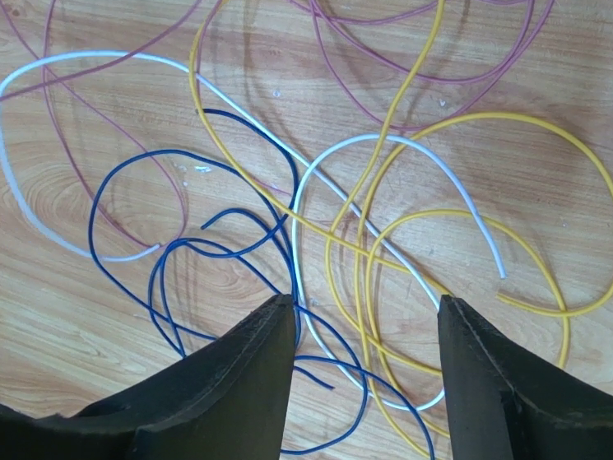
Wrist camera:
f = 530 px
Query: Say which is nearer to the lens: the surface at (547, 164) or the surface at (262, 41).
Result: the surface at (547, 164)
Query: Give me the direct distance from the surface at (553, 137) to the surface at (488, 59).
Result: 0.035 m
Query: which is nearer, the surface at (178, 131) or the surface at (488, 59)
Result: the surface at (488, 59)
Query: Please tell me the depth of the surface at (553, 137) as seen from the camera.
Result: 0.177 m
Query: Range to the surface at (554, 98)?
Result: 0.173 m
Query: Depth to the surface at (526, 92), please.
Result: 0.177 m
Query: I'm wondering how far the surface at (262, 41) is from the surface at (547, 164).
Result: 0.120 m
